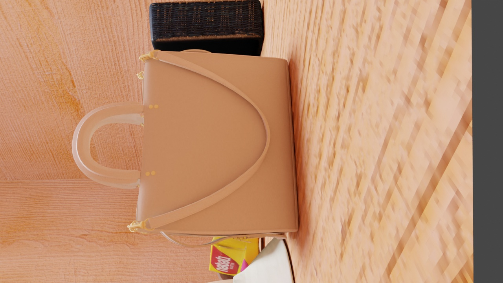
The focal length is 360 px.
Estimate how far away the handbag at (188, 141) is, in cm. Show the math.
Opposite edges: (71, 147), (293, 147)
Real size ≈ 21.4 cm
Apparent size = 293 − 71 = 222 px
Depth = focal length × real size ÷ apparent size = 360 × 21.4 ÷ 222 = 34.7 cm
